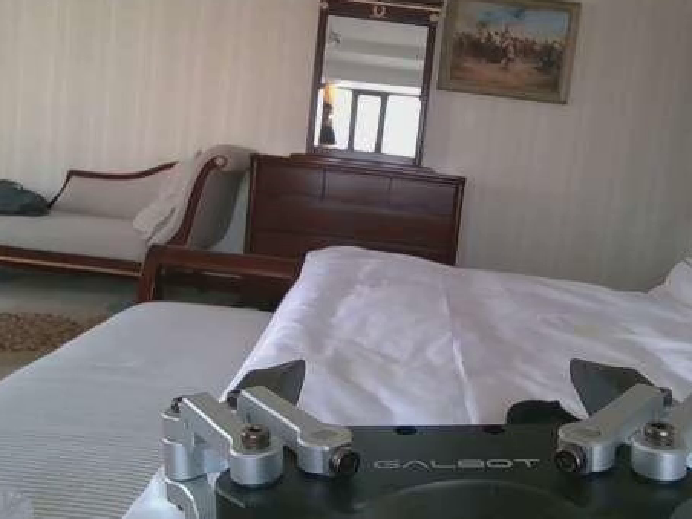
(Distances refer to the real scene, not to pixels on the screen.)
point (665, 69) ↔ point (299, 216) distance	2.39 m.
depth reading for point (672, 213)	3.59 m.
camera depth of point (299, 216)	3.28 m.
straight-line distance point (570, 19) to point (672, 213)	1.36 m.
depth of point (479, 150)	3.63 m.
